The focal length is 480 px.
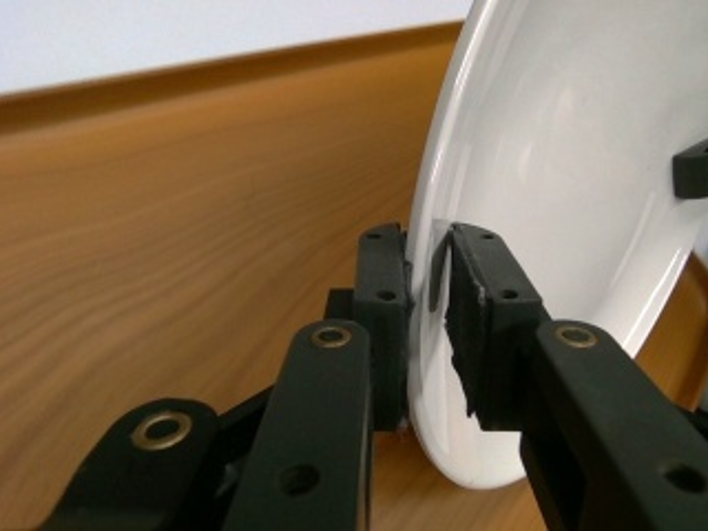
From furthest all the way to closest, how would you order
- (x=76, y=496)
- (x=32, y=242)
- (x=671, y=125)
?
1. (x=671, y=125)
2. (x=32, y=242)
3. (x=76, y=496)

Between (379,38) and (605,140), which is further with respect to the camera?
(379,38)

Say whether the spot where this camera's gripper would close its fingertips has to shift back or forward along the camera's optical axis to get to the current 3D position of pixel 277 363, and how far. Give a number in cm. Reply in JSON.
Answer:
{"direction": "forward", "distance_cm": 5.9}

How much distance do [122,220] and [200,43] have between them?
4.20 inches

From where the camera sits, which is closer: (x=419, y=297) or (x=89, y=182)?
(x=419, y=297)

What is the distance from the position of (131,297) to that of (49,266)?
2.5 cm

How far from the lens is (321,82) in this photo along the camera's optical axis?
0.246 meters

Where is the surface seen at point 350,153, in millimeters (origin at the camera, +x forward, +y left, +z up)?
(231, 1, 54)

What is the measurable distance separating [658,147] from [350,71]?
157mm

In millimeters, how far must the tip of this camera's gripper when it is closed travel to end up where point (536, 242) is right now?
75

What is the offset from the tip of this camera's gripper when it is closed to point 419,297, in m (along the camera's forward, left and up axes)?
(-0.013, 0.006, -0.004)

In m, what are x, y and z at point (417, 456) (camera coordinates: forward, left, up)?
(0.175, -0.023, -0.070)

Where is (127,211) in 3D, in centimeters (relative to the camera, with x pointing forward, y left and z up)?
(17.5, 7.9, 1.9)

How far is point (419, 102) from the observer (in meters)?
0.273

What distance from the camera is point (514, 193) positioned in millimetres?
157

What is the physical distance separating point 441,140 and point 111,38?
0.183m

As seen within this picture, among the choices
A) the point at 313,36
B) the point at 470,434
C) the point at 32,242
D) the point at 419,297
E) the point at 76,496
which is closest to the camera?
the point at 76,496

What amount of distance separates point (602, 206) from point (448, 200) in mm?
120

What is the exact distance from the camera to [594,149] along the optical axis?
0.175m

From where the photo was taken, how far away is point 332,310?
0.093 m

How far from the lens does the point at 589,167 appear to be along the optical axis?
0.177 meters

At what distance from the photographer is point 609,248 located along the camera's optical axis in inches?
7.82

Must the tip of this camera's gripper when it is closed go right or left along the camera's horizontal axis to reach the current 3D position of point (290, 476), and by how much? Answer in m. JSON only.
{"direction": "left", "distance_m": 0.026}

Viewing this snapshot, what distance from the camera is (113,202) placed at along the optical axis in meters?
0.174

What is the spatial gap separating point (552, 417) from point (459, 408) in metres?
0.057

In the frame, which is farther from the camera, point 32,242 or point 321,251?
point 321,251

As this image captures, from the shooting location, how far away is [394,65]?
28.1 centimetres
